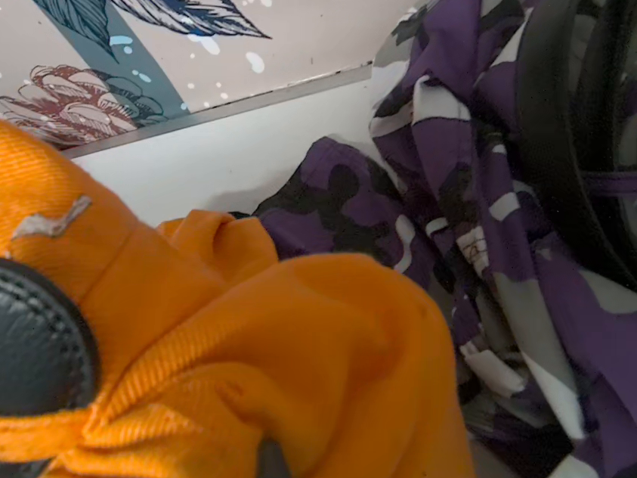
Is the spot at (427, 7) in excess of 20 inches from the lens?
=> no
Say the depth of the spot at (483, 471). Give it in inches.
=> 13.7
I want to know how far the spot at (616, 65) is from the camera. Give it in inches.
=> 11.3
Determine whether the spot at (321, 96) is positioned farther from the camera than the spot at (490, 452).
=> yes
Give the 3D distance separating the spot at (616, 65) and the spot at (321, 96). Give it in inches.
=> 11.7
